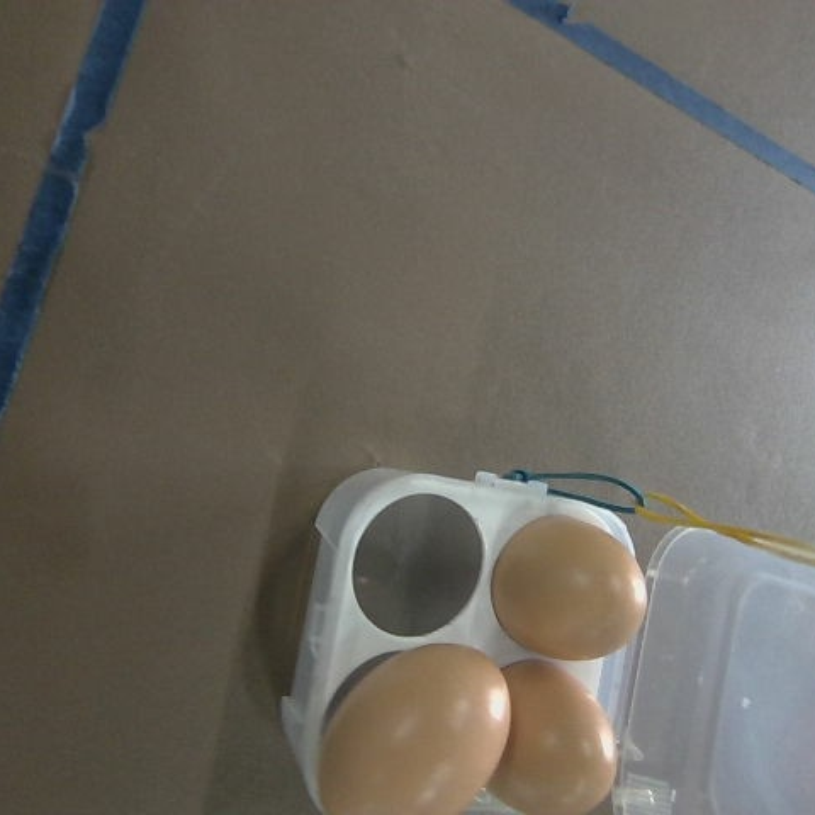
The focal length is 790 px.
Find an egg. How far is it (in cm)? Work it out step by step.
Position in the image: (442, 754)
Opposite edges: (326, 729), (508, 729)
Span in pixels = 508 - 326 = 182 px
Actual span ~ 4.8 cm
Distance = focal length * actual span / span in pixels = 790 * 4.8 / 182 = 20.8 cm
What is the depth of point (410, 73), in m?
0.257
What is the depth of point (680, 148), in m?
0.308
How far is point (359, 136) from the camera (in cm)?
25.0
